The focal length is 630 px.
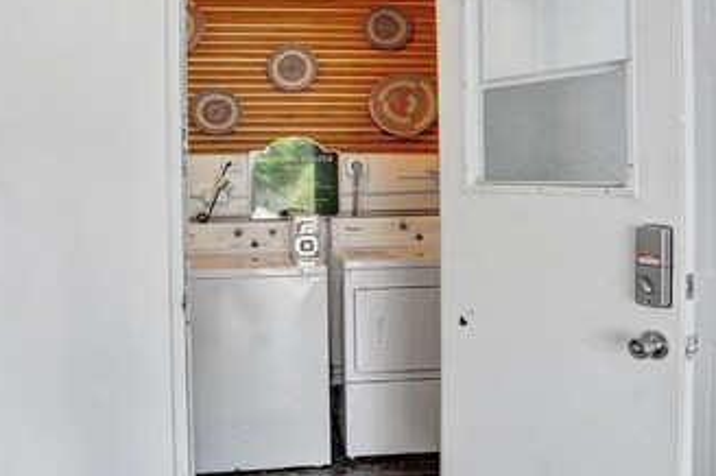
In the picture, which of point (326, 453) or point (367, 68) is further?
point (367, 68)

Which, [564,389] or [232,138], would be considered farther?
[232,138]

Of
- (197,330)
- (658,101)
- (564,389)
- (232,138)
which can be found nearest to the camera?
(658,101)

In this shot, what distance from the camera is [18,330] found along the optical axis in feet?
6.07

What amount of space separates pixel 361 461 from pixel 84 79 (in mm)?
2058

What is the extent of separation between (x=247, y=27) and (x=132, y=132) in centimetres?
194

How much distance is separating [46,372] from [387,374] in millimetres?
1518

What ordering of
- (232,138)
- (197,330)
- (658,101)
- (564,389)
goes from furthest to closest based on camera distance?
1. (232,138)
2. (197,330)
3. (564,389)
4. (658,101)

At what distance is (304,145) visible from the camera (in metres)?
3.45

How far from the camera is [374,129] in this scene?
370 centimetres

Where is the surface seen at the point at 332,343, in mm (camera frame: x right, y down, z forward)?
(-149, 582, 3600)

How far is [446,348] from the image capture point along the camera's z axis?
2.05m

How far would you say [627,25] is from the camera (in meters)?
1.46

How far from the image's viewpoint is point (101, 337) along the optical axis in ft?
6.21

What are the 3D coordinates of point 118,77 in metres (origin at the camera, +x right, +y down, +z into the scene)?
(-0.72, -0.48, 1.81)

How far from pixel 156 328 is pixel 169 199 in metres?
0.39

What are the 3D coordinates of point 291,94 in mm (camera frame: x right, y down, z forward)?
(-396, -847, 3597)

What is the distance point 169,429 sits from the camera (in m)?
1.97

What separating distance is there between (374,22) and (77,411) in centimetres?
265

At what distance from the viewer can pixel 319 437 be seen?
2879mm

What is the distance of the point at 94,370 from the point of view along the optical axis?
74.7 inches

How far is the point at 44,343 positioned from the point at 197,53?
2.16 metres
